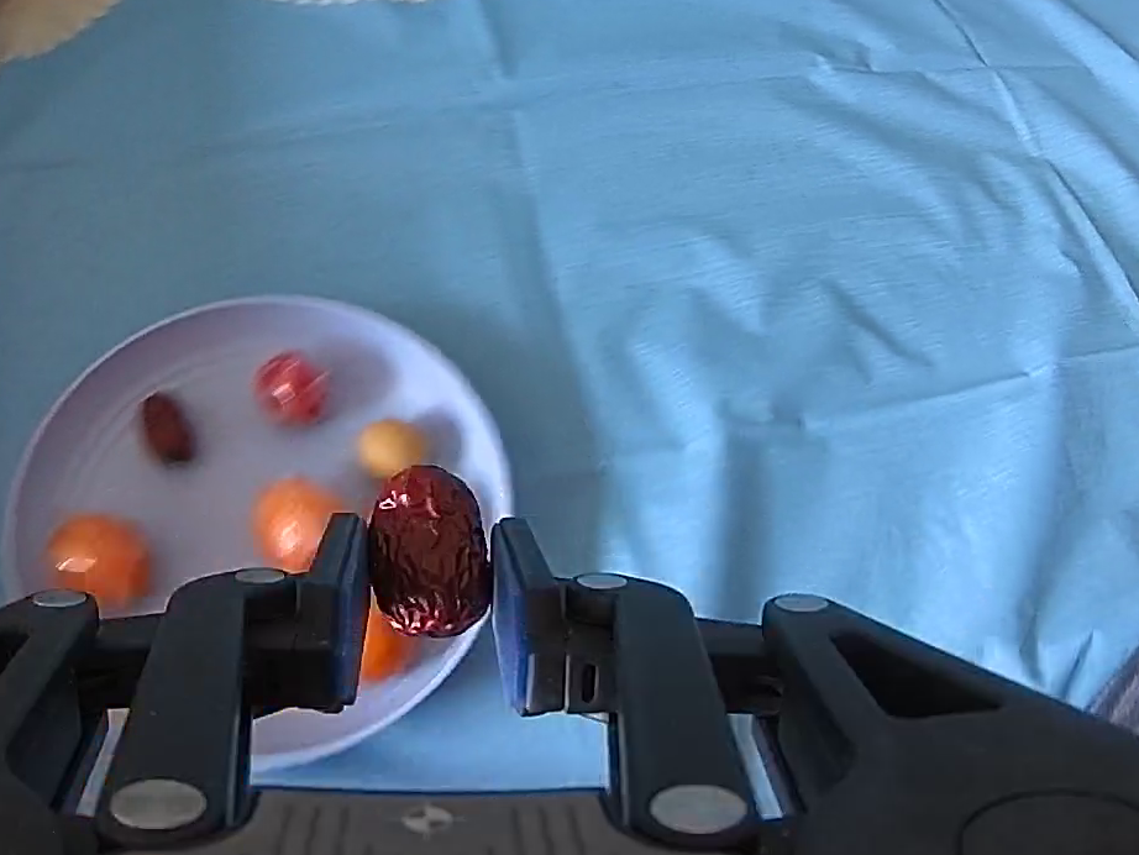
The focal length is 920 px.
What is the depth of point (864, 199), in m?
0.45
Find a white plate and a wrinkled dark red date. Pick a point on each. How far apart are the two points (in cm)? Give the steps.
White plate: at (87, 457), depth ≈ 36.5 cm
Wrinkled dark red date: at (430, 546), depth ≈ 14.1 cm
Offset across the image ≈ 14.8 cm
Depth offset = 36.5 - 14.1 = 22.4 cm
Straight-line distance = √(offset across the image² + depth offset²) = √(14.8² + 22.4²) = 26.8 cm
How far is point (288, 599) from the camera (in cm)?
10.5
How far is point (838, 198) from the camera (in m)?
0.45
